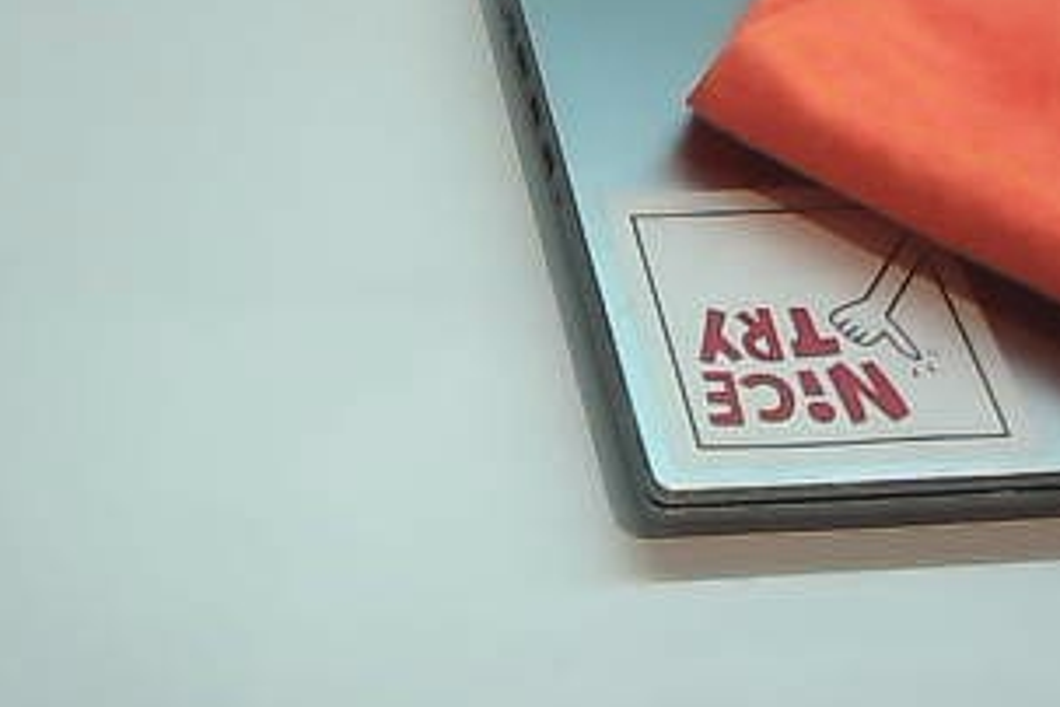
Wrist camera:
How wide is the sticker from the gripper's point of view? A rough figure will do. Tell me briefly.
The breadth of the sticker is about 8 centimetres.
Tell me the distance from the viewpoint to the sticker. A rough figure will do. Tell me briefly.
The camera is separated from the sticker by 40 centimetres.
